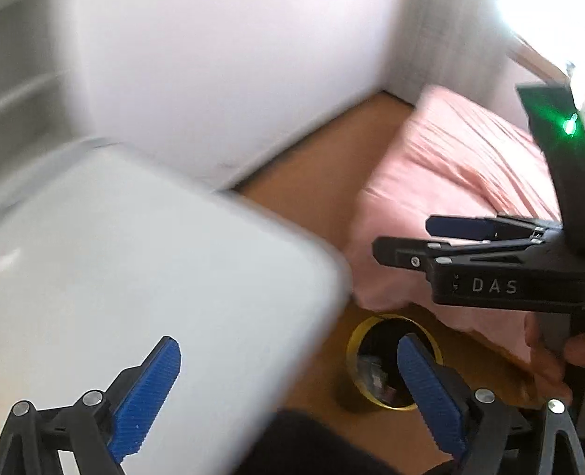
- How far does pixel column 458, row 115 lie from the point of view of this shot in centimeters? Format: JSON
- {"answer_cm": 138.2}
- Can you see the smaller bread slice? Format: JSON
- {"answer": false}
